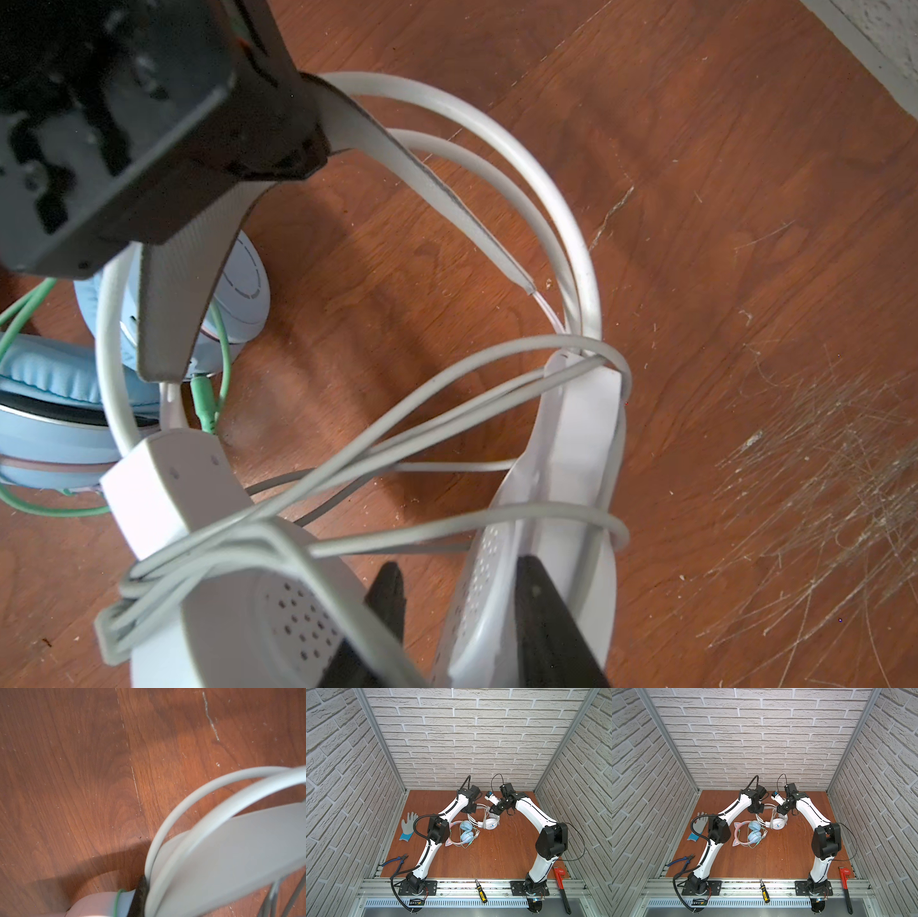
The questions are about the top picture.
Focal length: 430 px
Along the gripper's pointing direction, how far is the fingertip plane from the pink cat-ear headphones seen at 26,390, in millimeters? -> 93
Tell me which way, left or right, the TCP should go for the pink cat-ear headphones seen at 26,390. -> left
